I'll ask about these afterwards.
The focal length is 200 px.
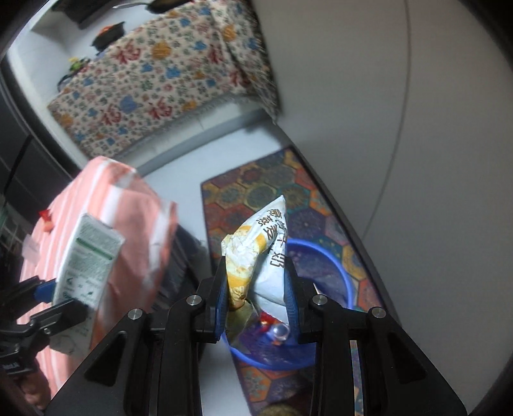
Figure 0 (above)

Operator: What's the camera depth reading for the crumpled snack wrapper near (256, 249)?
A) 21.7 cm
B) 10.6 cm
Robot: B
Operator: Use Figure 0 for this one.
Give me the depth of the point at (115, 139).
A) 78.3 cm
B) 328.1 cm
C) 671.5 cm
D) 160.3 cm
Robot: A
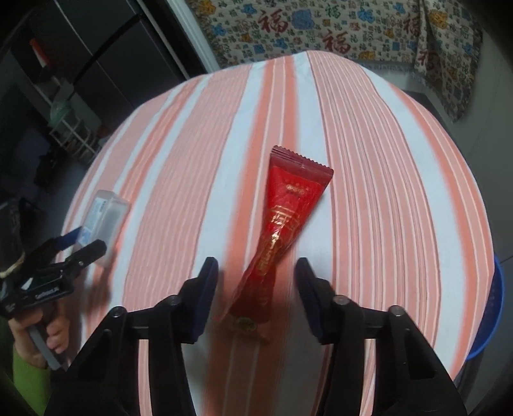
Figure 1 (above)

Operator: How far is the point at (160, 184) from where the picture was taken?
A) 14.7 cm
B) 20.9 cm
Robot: B
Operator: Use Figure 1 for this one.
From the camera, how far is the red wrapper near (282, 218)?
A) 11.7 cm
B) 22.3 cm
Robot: A
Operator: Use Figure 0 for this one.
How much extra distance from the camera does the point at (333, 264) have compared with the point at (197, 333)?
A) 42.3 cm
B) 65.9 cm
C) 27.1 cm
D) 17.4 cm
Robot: C
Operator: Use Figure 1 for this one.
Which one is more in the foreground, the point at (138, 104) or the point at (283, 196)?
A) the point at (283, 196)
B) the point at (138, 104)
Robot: A
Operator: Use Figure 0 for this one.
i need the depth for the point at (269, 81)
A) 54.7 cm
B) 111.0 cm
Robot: A
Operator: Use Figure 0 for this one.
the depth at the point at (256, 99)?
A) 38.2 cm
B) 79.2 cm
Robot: B
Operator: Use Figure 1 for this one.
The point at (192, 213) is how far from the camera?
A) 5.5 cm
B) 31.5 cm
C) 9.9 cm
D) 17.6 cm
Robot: D
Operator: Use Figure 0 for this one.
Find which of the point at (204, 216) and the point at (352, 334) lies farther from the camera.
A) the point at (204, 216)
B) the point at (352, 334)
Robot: A
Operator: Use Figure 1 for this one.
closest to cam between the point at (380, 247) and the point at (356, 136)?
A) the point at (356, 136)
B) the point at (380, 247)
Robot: B
